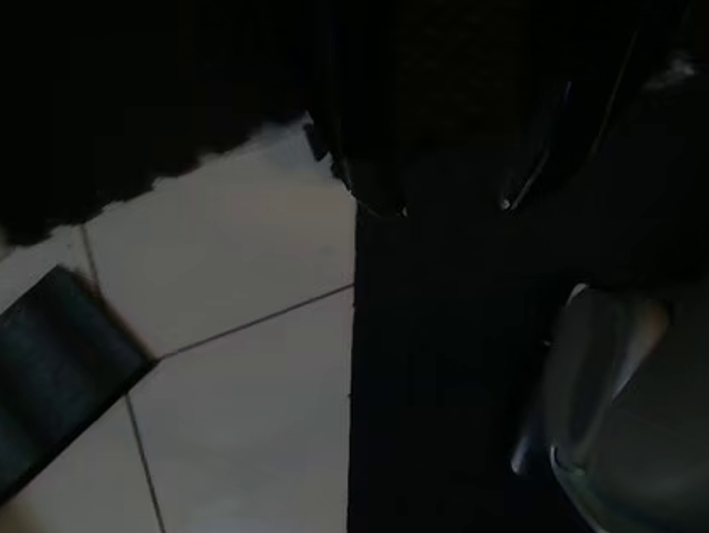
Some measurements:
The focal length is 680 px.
<question>Is the camera more than 100 centimeters away from the spot at pixel x=68, y=471?</question>
<answer>no</answer>
<question>How far apart, point to point, are the spot at pixel x=289, y=367 and the black mat @ x=5, y=392?</question>
<answer>Best guess: 25.2 centimeters.</answer>
<question>Tell me the distance from the camera to the black mat @ x=5, y=392.</question>
<answer>Close to 61.1 centimeters.</answer>
<question>How far does the camera sit from the spot at pixel x=119, y=521?</question>
<answer>Roughly 57.8 centimeters from the viewpoint.</answer>
